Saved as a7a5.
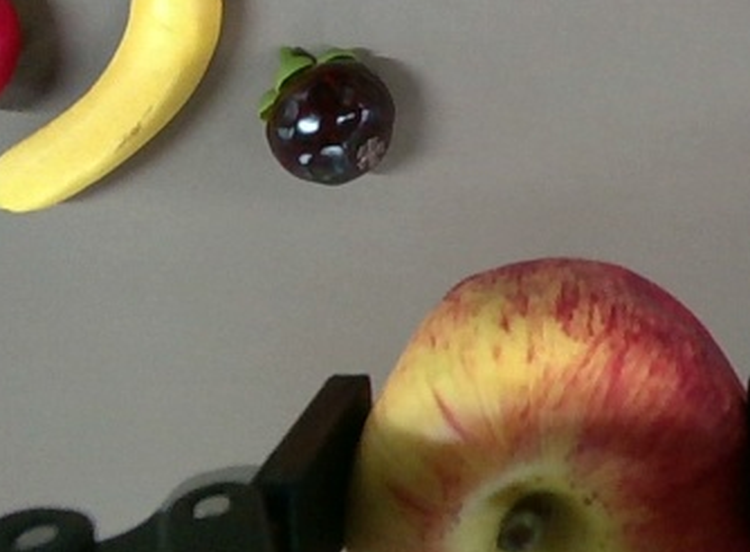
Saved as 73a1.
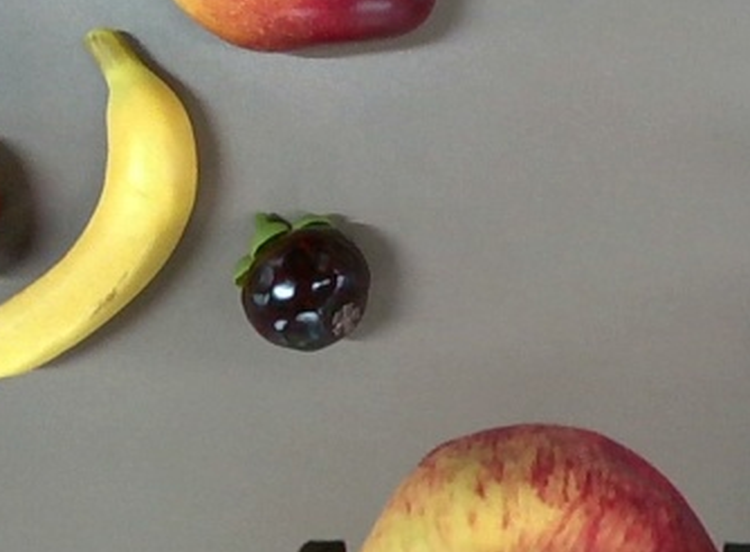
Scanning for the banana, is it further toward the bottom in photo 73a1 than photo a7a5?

Yes.

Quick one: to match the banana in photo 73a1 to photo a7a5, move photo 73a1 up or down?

Up.

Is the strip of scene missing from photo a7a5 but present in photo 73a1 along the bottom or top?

Top.

